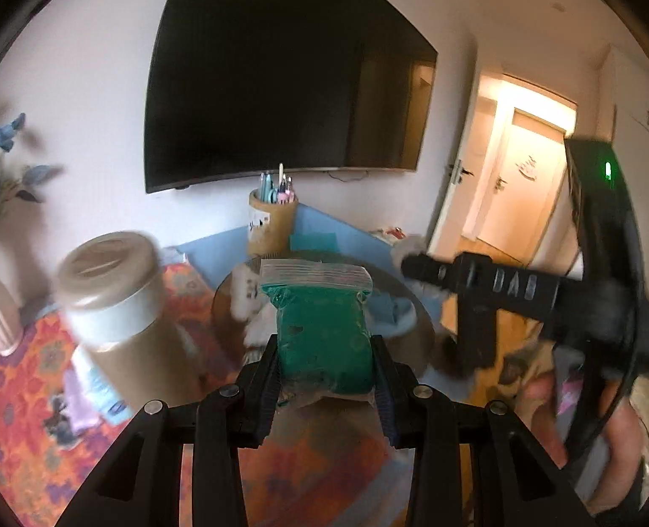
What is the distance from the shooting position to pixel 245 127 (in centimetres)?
38.2

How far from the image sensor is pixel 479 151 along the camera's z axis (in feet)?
5.171

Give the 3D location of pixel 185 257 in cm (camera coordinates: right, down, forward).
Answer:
(-26.0, -1.3, 43.8)

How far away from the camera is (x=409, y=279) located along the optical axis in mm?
164

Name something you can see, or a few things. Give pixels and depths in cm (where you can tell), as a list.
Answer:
- round brown basket (416, 331): 30.7 cm
- white band (119, 322)
- pen holder (271, 223): 45.4 cm
- floral cloth (22, 415)
- doorway (521, 191): 267.7 cm
- wall-mounted black screen (284, 90): 39.5 cm

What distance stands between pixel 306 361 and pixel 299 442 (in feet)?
0.587

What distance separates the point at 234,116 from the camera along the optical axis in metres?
0.357

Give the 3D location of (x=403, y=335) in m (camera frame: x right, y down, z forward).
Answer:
(0.101, 0.091, 0.310)

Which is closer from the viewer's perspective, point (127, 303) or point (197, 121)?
point (127, 303)

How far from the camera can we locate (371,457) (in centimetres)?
20.1

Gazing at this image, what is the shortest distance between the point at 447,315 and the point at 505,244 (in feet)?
7.447

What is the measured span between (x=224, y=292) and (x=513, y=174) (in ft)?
12.511

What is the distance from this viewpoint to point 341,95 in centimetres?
49.9

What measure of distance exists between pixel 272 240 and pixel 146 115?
0.314 meters

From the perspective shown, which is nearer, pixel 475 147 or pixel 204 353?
pixel 204 353

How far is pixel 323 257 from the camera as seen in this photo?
41.4 centimetres

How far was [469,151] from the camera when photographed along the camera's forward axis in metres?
1.400

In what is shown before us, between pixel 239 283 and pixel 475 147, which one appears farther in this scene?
pixel 475 147
